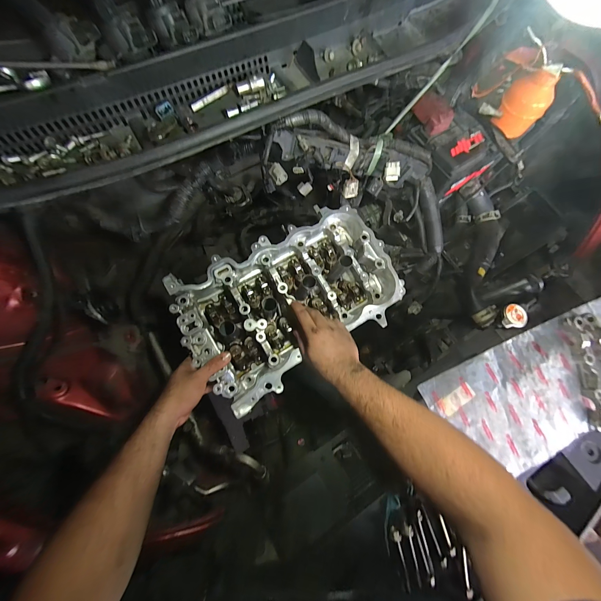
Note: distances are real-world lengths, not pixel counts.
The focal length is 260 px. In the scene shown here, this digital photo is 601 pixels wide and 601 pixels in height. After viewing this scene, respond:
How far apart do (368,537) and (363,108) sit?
0.800m

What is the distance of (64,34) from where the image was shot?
11.37 inches

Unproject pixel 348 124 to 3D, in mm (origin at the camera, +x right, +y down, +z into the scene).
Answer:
(111, -412, 614)

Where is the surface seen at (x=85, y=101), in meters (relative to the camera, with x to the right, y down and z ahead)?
(-0.258, -0.239, 0.315)

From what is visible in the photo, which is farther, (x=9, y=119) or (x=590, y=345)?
(x=590, y=345)

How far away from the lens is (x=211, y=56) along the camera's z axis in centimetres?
34.0

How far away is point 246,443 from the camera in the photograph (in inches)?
35.90

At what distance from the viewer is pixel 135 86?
32.4 cm

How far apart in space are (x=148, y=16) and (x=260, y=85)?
0.144m

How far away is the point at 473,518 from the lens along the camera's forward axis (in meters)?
0.244

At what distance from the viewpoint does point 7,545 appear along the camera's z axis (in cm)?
31.1

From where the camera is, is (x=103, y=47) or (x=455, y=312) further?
(x=455, y=312)

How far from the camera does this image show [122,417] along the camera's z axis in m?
0.548

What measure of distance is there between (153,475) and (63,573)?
0.103m

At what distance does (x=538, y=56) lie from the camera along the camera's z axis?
41.5cm

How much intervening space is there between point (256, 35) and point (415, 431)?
547mm

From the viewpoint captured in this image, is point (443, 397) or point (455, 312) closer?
point (443, 397)

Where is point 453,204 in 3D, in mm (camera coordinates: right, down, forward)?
(390, -245, 669)

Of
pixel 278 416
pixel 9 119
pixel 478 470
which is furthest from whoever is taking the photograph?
pixel 278 416

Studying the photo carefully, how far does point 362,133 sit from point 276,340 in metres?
0.517

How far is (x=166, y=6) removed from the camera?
0.309 metres

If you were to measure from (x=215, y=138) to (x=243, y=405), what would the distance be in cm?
39.9

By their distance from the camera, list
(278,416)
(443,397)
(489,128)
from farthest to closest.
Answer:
(278,416), (489,128), (443,397)
